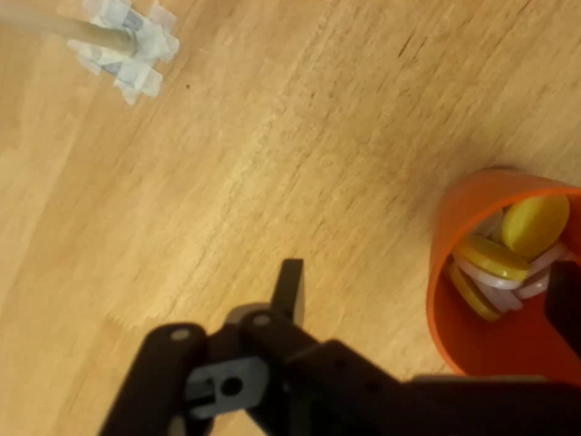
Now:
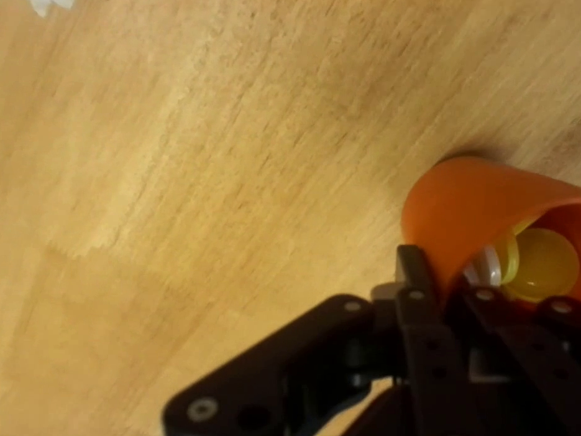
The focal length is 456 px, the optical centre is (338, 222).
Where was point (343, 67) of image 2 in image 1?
[393, 136]
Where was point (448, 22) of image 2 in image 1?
[487, 93]
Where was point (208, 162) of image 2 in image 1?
[265, 228]
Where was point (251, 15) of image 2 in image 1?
[311, 95]
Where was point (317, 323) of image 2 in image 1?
on the gripper
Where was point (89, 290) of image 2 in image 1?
hidden
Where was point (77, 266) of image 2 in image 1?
[131, 338]
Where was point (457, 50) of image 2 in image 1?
[496, 117]
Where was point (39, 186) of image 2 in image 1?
[106, 257]
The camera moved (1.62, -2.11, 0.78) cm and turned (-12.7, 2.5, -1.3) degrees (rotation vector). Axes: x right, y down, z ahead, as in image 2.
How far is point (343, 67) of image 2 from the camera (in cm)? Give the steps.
In image 1: (393, 136)
Lens distortion: small
Without the rotation = (393, 136) rotated by (12.7, -2.5, 1.3) degrees = (379, 27)
Parallax in y = 27 - 67 = -40 px
Pixels from centre = 27 - 222 = -195 px
Depth = (focal length * move down - pixels from centre * move ahead) / parallax = (456 * (-2.11) - (-195) * 0.78) / (-40) = (-962.16 - (-152.1)) / (-40) = -810.06 / (-40) = 20.3 cm
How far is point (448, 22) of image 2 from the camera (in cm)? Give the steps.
In image 1: (487, 93)
Lens distortion: small
Without the rotation = (487, 93) rotated by (12.7, -2.5, 1.3) degrees = (482, -19)
Parallax in y = -19 - 22 = -41 px
Pixels from centre = -19 - 222 = -241 px
Depth = (focal length * move down - pixels from centre * move ahead) / parallax = (456 * (-2.11) - (-241) * 0.78) / (-41) = (-962.16 - (-187.98)) / (-41) = -774.18 / (-41) = 18.9 cm
